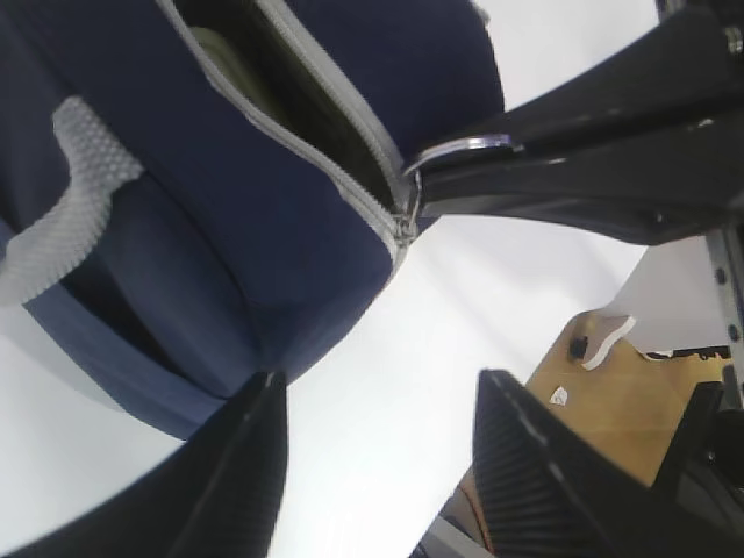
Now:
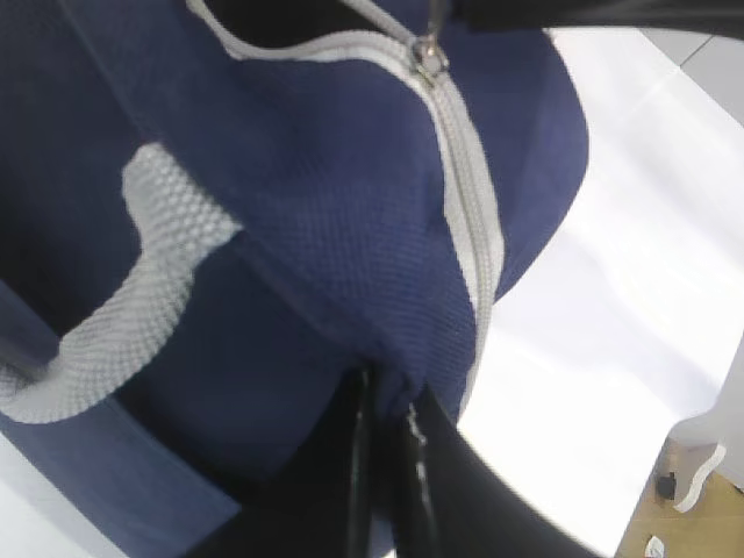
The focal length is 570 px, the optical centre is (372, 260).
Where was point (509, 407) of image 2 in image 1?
[433, 299]
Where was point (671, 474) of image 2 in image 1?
[585, 338]
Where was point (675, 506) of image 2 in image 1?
[583, 364]
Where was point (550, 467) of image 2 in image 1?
[459, 349]
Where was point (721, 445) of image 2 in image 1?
[632, 318]
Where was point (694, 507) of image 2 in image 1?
[599, 366]
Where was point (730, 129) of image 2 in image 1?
hidden
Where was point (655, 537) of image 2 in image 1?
[561, 388]
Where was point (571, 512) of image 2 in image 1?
[471, 384]
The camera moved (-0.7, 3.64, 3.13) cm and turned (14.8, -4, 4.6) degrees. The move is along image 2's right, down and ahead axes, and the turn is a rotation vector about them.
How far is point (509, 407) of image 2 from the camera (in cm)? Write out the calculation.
Same point in image 1: (433, 299)
Lens distortion: small
Without the rotation = (433, 299) rotated by (-14.8, 4, -4.6) degrees = (487, 447)
Shift in y = 447 - 407 = 40 px
Pixels from centre = 447 - 260 = 187 px
Depth = (focal length · move down - pixels from centre · move ahead) / shift = (570 · 3.64 - 187 · 3.13) / 40 = (2074.8 - 585.31) / 40 = 1489.49 / 40 = 37.2 cm
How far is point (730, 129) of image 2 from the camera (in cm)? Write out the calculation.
Same point in image 1: hidden, so can't triangulate
Estimated depth ≈ 66.6 cm
